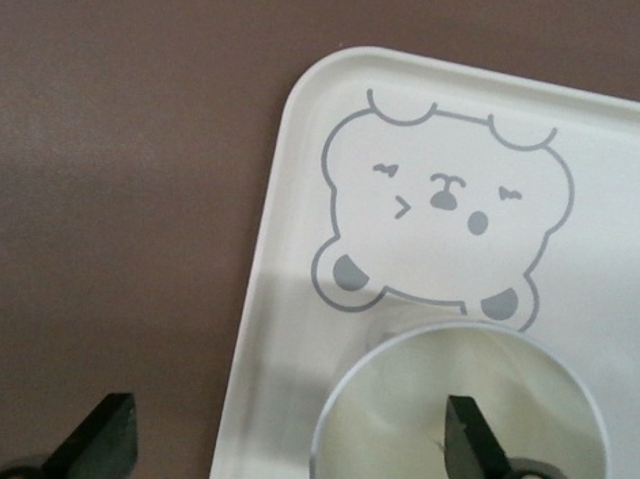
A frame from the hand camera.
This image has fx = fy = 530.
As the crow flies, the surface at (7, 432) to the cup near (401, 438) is 164 mm.
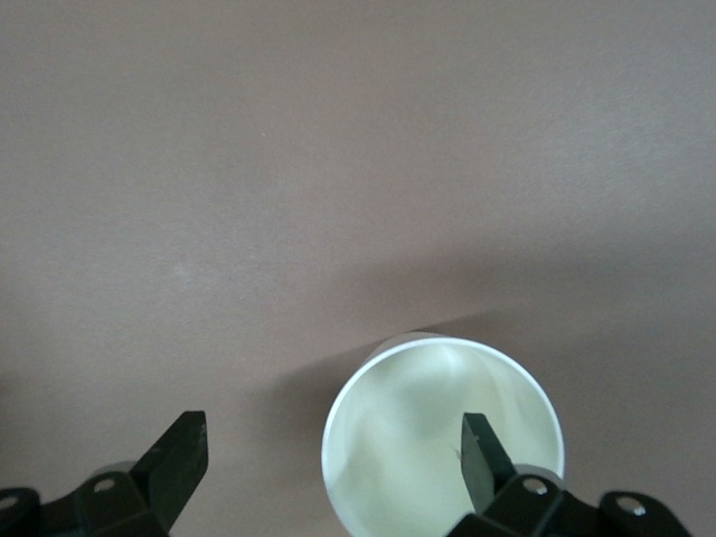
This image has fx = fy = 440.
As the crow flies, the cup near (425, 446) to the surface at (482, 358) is 53 mm.
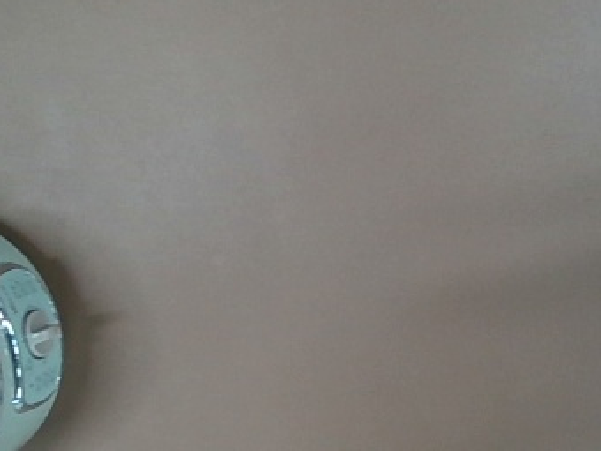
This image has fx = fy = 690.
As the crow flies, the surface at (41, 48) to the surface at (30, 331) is 257 mm.
